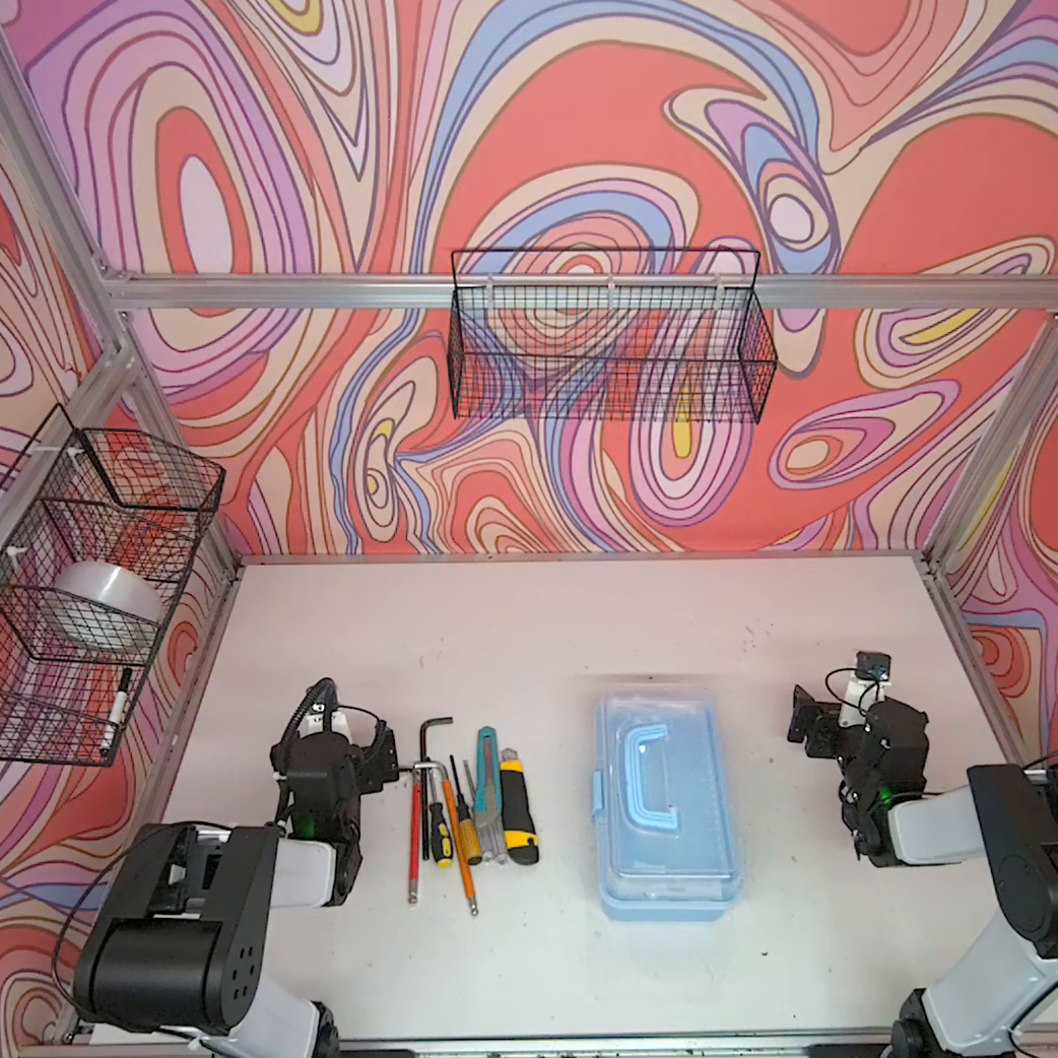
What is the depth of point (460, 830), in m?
0.914
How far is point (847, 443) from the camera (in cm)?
113.1
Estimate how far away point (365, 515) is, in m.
1.216
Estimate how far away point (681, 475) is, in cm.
117.4
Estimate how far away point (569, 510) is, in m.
1.221
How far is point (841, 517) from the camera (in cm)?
123.9
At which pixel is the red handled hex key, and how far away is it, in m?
(415, 805), 0.939 m
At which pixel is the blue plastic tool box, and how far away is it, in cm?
(664, 817), 81.1 cm
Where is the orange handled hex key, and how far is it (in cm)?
(444, 779), 97.2 cm
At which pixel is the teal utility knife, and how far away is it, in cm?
(488, 756), 98.4 cm
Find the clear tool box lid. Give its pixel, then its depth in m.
(663, 807), 0.815 m
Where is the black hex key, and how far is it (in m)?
(424, 725), 1.025 m
